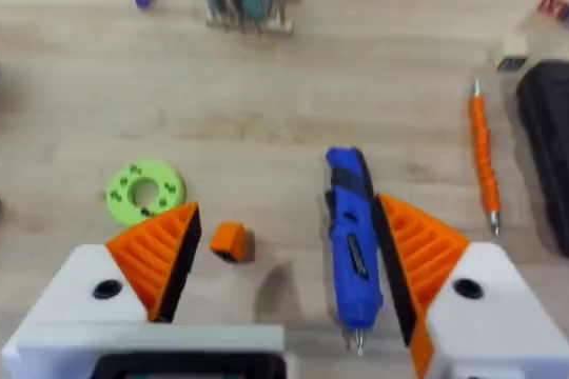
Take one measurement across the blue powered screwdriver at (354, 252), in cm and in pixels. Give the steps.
True size ≈ 21.9 cm
Edge pixels: (346, 148), (363, 351)
Apparent size = sqrt((363 - 346)^2 + (351 - 148)^2) = 204 px
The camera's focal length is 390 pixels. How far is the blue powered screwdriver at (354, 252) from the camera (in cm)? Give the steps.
Distance = focal length * true size / apparent size = 390 * 21.9 / 204 = 41.9 cm
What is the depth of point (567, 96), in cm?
43.2
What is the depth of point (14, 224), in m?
0.468
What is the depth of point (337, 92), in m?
0.517
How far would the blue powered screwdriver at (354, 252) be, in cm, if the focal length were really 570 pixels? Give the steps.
Distance = focal length * true size / apparent size = 570 * 21.9 / 204 = 61.2 cm
